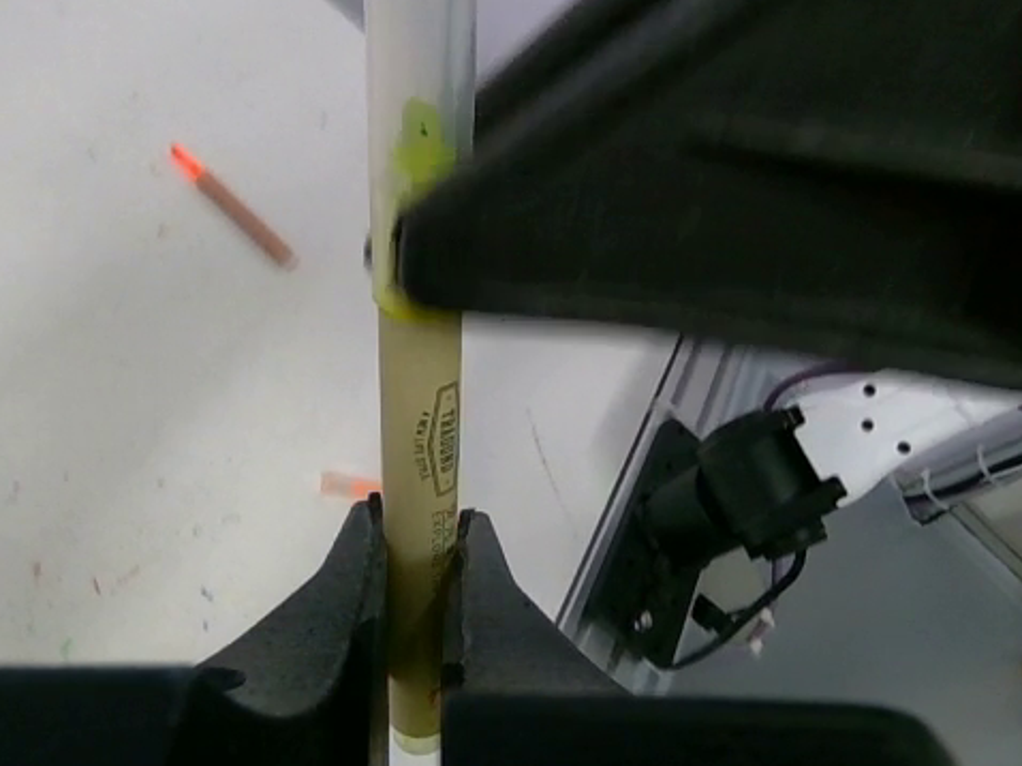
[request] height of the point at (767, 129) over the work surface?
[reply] Its height is 38.2 centimeters.
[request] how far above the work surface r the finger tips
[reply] The tips are 29.5 centimeters up.
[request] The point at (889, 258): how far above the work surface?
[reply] It's 37.8 centimeters up.
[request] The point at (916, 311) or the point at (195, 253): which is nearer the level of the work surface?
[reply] It's the point at (195, 253).
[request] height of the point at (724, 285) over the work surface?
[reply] Its height is 36.8 centimeters.
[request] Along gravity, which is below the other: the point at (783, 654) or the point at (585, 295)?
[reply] The point at (783, 654) is lower.
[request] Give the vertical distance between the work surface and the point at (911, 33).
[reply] It's 39.4 centimeters up.
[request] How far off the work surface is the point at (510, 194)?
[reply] It's 36.6 centimeters up.
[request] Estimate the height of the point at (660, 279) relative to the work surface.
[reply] It's 36.6 centimeters up.
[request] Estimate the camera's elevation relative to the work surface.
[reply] The camera is at 41.7 centimeters.
